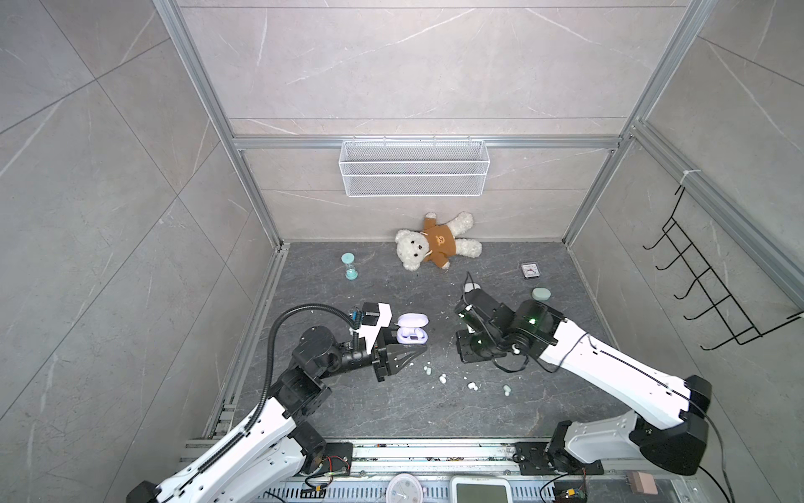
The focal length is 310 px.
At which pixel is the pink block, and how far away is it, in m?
(642, 483), 0.699 m
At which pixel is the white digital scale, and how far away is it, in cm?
(477, 489), 67.6 cm
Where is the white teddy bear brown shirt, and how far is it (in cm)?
(436, 243), 112.8 cm
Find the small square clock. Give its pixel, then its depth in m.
(530, 270), 1.115 m
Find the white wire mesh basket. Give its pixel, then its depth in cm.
(365, 173), 102.1 cm
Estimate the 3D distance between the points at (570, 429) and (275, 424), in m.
0.596
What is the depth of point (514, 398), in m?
0.849
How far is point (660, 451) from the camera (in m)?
0.432
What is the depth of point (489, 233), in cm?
122.9
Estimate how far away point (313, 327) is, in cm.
51.8
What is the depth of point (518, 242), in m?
1.237
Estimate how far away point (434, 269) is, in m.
1.143
